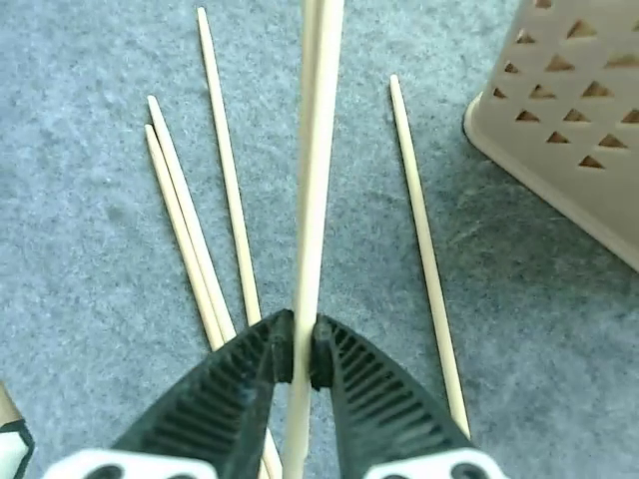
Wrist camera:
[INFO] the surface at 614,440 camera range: 17.5 centimetres
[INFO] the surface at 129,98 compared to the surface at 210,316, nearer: The surface at 210,316
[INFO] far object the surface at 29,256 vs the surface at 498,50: The surface at 498,50
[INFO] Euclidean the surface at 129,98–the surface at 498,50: 19.5 centimetres
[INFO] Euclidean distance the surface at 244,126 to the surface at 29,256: 11.6 centimetres
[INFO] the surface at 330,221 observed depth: 20.9 centimetres
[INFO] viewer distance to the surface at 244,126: 22.6 centimetres
